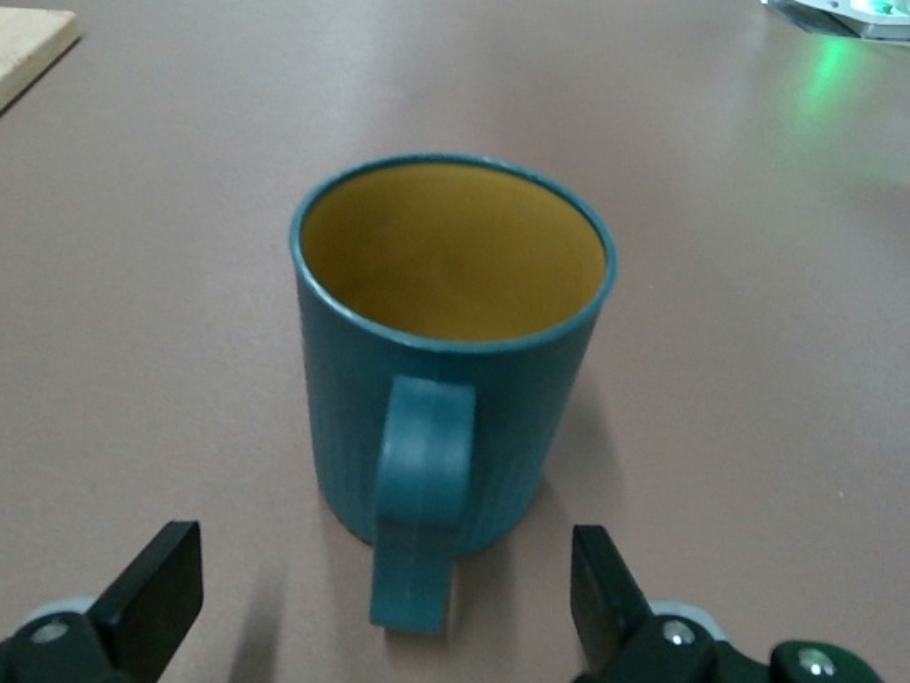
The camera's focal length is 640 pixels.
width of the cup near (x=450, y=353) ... 3 inches.
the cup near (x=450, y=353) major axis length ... 4 inches.
